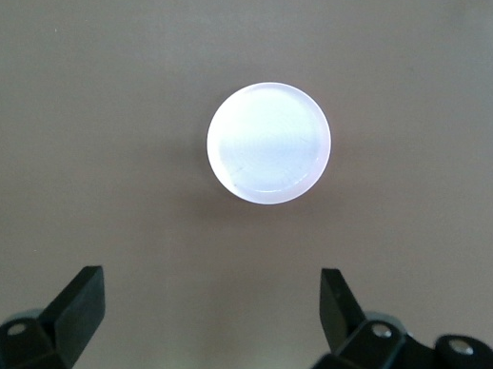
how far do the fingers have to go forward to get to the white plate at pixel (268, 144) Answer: Approximately 40.5 centimetres.
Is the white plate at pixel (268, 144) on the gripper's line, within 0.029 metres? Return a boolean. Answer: False
